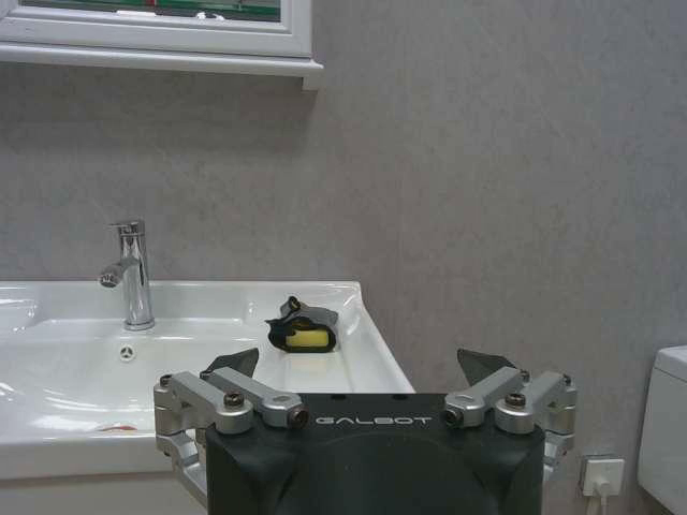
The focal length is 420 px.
Between the point at (49, 39) and the point at (111, 180), the one that comes first in depth is the point at (49, 39).
Between the towel near (303, 327) and the point at (244, 234), the one that comes first in depth is the towel near (303, 327).
Between the point at (50, 383) and the point at (613, 450), the one that comes first in depth is the point at (50, 383).
Between the point at (81, 346) and the point at (264, 276), the one that comes first in depth is the point at (81, 346).
Going straight from the point at (111, 180) to the towel near (303, 327) covers 456 millimeters.
The real-world distance between the point at (244, 234) and the point at (613, 450) is approximately 964 millimeters.
